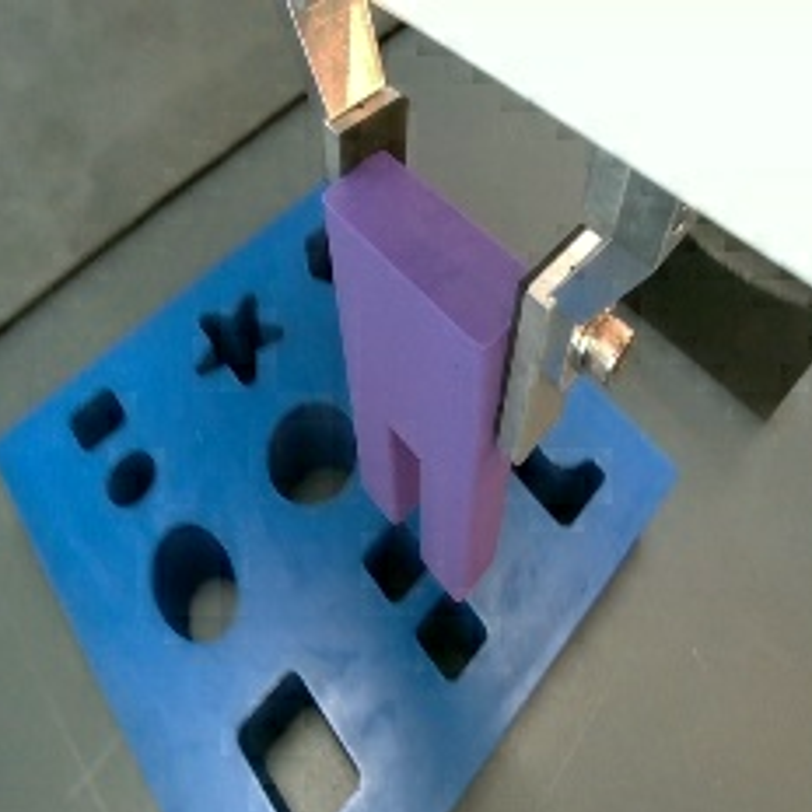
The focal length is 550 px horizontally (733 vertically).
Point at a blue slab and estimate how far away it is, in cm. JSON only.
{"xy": [414, 736], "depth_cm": 20.7}
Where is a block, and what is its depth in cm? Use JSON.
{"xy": [428, 299], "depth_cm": 12.7}
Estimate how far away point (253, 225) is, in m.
0.382
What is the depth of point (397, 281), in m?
0.133
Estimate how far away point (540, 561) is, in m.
0.235
